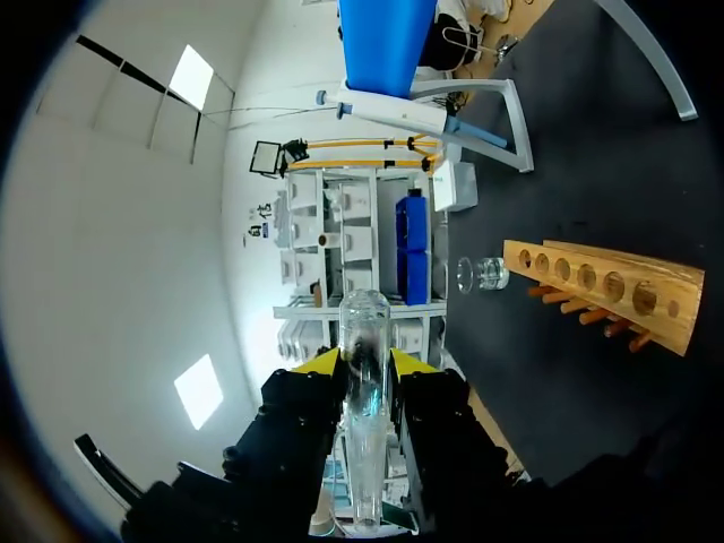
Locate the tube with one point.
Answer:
(364, 430)

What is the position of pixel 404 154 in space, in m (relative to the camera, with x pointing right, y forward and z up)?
(0.376, 2.184, 1.094)

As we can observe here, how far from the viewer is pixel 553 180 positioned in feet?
0.76

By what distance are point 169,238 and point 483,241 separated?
216.7 centimetres

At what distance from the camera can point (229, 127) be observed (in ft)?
7.14

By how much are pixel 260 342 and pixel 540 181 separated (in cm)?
286.8

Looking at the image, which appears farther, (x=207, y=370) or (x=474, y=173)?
(x=207, y=370)

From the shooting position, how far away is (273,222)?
91.67 inches

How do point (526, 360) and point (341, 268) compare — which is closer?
point (526, 360)

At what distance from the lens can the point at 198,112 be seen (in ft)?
5.16

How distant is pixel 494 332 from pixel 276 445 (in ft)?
1.50

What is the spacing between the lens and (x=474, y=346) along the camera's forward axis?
513 millimetres

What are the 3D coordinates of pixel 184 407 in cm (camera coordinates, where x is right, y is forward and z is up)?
(-159.6, 134.2, -126.2)

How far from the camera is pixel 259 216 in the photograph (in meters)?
2.32

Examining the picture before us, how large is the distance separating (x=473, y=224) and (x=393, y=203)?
6.167 feet

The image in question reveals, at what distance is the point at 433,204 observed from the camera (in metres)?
2.14

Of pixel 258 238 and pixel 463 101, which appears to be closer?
pixel 463 101

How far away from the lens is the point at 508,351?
36.0cm
